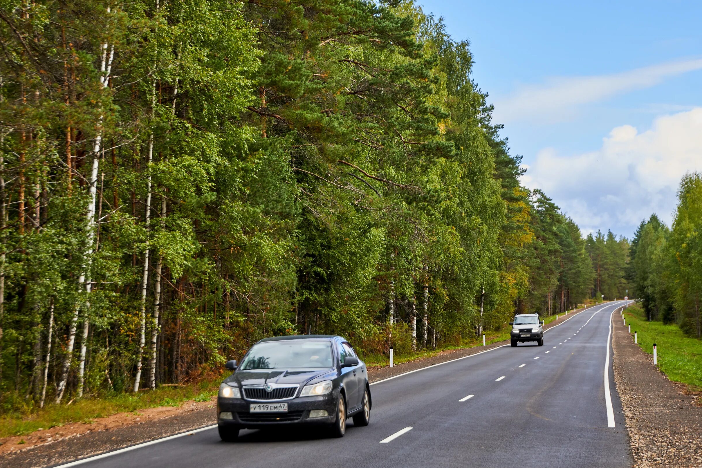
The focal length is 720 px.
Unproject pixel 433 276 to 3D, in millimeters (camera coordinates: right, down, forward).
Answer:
(4906, 2523, 42085)

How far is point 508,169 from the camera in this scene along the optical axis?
2642 inches

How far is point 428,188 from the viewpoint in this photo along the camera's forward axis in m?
30.3

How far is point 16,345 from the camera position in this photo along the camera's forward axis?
14948 millimetres

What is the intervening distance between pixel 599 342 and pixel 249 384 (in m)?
46.6

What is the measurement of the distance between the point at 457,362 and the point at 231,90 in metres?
18.7

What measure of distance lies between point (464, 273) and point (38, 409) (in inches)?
1183

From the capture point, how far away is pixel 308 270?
2750cm

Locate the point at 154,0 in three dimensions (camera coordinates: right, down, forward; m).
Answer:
(-5.17, -6.15, 19.17)

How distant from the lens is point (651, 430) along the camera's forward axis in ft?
40.9

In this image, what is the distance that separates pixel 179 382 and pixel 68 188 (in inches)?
312

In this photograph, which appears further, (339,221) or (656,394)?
(339,221)

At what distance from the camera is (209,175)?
19.6m

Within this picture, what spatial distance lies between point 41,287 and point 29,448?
3.65 meters

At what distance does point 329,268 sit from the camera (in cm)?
2816

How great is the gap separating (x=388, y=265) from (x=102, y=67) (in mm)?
18951

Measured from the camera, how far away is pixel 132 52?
18.0 meters

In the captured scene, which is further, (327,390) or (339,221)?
(339,221)

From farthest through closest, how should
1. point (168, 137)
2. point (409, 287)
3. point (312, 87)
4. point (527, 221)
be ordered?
1. point (527, 221)
2. point (409, 287)
3. point (312, 87)
4. point (168, 137)

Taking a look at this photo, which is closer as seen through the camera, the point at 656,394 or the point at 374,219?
the point at 656,394

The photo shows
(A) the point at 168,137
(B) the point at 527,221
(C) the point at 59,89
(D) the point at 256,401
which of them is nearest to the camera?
(D) the point at 256,401

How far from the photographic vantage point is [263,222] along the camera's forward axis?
70.0 feet

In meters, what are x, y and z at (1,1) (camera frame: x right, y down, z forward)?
(-5.81, -3.87, 12.18)
